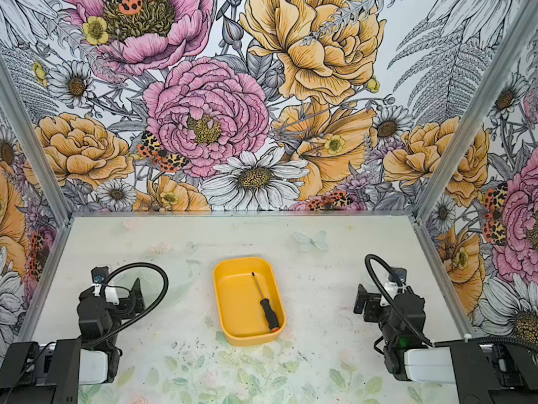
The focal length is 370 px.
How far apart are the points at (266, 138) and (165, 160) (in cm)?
30.5
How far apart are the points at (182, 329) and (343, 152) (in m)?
0.685
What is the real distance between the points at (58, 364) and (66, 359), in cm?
1.1
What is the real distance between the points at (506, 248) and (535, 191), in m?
0.151
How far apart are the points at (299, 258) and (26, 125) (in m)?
0.846
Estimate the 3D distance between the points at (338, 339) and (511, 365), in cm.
46.1
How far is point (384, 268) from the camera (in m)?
0.777
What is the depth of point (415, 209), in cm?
127.3
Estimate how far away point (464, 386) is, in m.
0.504
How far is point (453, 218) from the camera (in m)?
1.114
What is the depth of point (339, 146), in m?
1.091
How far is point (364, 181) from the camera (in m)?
1.187
